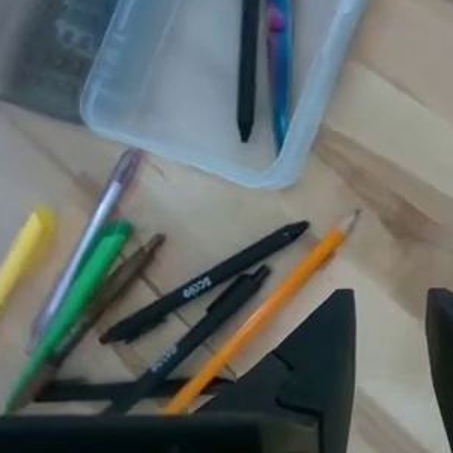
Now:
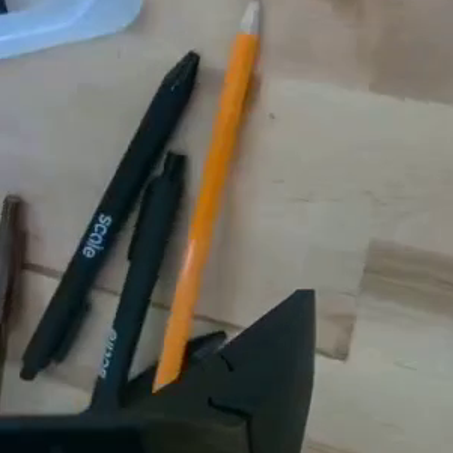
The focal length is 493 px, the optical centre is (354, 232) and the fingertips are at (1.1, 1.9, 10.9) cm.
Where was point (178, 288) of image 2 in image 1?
[226, 344]
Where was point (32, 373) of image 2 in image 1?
[106, 341]
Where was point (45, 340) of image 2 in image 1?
[126, 327]
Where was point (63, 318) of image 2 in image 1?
[144, 320]
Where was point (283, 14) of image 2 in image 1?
[365, 229]
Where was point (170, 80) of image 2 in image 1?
[286, 230]
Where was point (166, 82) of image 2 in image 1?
[284, 228]
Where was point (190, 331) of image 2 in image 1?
[218, 372]
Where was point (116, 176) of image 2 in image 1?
[226, 261]
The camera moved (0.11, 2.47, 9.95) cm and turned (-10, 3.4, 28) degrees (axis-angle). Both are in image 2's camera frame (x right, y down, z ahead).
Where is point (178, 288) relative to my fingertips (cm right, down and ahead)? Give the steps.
In image 1: (226, 344)
Lens distortion: small
With the camera's turn undone = (226, 344) rotated by (10, -3.4, -28) degrees = (247, 313)
Parallax in x = 247 - 178 = 69 px
Pixels from centre = 247 - 354 = -107 px
Depth = (focal length * move right - pixels from centre * move ahead) / parallax = (493 * 0.11 - (-107) * 9.95) / 69 = (54.23 - (-1064.65)) / 69 = 1118.88 / 69 = 16.2 cm
Right of the camera = (x - centre x) * depth / focal length = (178 - 354) * 16.2 / 493 = -5.8 cm
Down from the camera = (y - centre y) * depth / focal length = (288 - 232) * 16.2 / 493 = 1.8 cm
Offset = (right, down, depth) - fingertips = (-5.8, 1.8, 16.2) - (1.1, 1.9, 10.9) = (-6.9, -0.1, 5.3) cm
Between the fingers? no
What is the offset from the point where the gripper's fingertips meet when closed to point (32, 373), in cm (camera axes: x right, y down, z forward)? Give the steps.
In image 1: (106, 341)
Lens distortion: small
With the camera's turn undone = (106, 341) rotated by (10, -3.4, -28) degrees = (141, 366)
Parallax in x = 141 - 32 = 109 px
Pixels from centre = 141 - 354 = -213 px
Depth = (focal length * move right - pixels from centre * move ahead) / parallax = (493 * 0.11 - (-213) * 9.95) / 109 = (54.23 - (-2119.35)) / 109 = 2173.58 / 109 = 19.9 cm
Right of the camera ≈ -13.2 cm
Down from the camera ≈ 5.8 cm
Offset = (right, down, depth) - fingertips = (-13.2, 5.8, 19.9) - (1.1, 1.9, 10.9) = (-14.3, 3.9, 9.0) cm
Between the fingers? no
